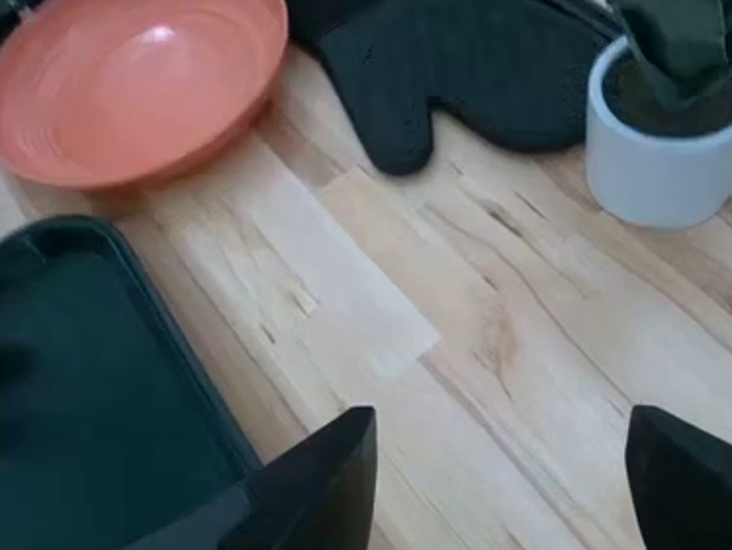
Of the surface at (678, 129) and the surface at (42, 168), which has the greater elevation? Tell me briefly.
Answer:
The surface at (678, 129) is higher.
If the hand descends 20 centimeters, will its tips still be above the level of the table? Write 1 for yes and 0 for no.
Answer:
1.
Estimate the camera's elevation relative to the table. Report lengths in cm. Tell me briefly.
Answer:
It's 34.7 centimeters up.
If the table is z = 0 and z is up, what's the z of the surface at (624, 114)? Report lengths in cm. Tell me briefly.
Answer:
Its height is 6.9 centimeters.
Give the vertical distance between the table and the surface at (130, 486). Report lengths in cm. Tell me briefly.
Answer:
It's 0.0 centimeters up.
